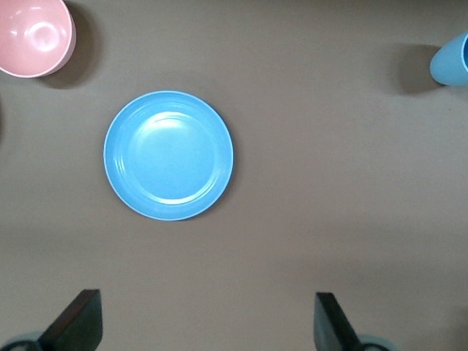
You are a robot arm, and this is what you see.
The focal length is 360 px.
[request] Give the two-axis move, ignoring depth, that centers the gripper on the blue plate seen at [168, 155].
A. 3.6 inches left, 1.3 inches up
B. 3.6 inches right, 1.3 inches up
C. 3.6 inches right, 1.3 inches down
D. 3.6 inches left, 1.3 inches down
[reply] A
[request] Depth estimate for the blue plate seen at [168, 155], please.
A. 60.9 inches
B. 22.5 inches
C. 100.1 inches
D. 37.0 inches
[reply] B
